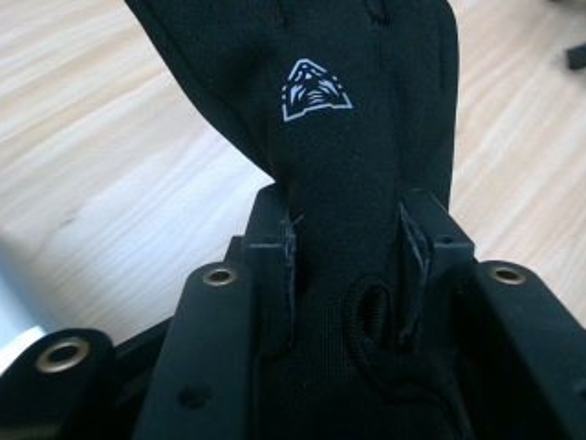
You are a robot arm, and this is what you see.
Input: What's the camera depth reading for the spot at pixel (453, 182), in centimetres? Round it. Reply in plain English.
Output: From the viewpoint of this photo, the spot at pixel (453, 182) is 27 centimeters away.
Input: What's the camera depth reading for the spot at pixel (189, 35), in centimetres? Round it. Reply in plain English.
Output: From the viewpoint of this photo, the spot at pixel (189, 35) is 10 centimeters away.
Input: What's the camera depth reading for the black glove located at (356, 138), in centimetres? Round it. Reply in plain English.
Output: From the viewpoint of this photo, the black glove located at (356, 138) is 9 centimeters away.
